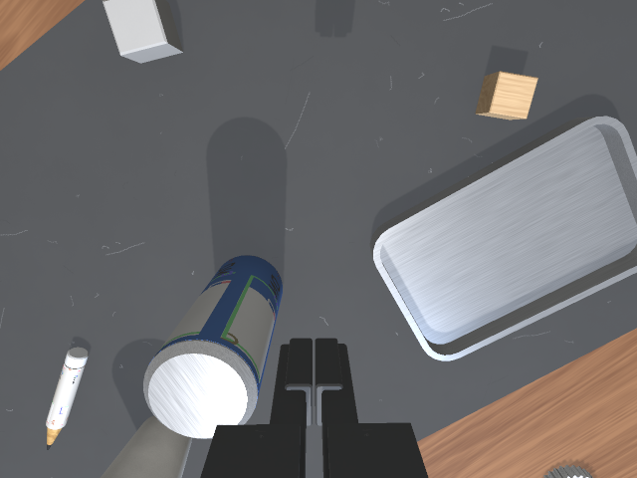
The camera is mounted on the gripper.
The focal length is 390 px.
Tell me how far into the scene the block seen at (506, 96) sits, measured from the camera.
A: 245mm B: 506mm
Answer:
A
Tell me how far into the scene the can seen at (217, 352) sits, measured from the camera.
A: 329mm B: 48mm C: 173mm D: 91mm
Answer:
C
Tell me how far into the scene the cube seen at (143, 29) sits, measured from the camera.
A: 468mm B: 329mm C: 163mm D: 231mm
Answer:
D
Tell me how far into the scene the marker seen at (65, 392) sits, measured from the camera.
A: 89mm B: 168mm C: 316mm D: 595mm
Answer:
C
Tell me how far into the scene the surface at (345, 279) sits, measured from the camera.
A: 578mm B: 1096mm C: 305mm
Answer:
C
Tell me how far into the scene the tray seen at (515, 238) sits, measured from the camera.
A: 292mm B: 143mm C: 596mm
Answer:
A
